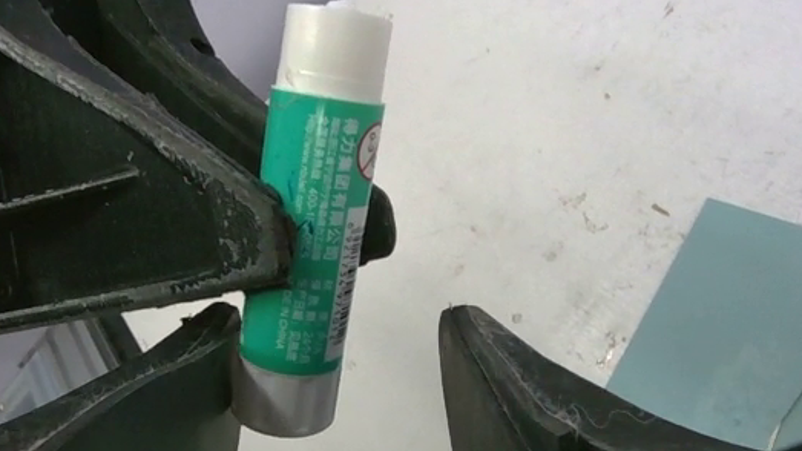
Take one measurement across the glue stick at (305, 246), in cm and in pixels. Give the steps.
Actual size ≈ 7.4 cm
Edge pixels: (277, 434), (342, 2)
Apparent size = sqrt((342 - 277)^2 + (434 - 2)^2) = 437 px
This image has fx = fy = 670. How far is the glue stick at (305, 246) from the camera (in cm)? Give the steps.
Depth = focal length * actual size / apparent size = 670 * 7.4 / 437 = 11.3 cm
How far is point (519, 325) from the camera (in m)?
0.426
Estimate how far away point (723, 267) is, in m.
0.373
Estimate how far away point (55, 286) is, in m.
0.135
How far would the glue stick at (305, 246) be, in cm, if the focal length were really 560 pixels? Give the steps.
Depth = focal length * actual size / apparent size = 560 * 7.4 / 437 = 9.5 cm
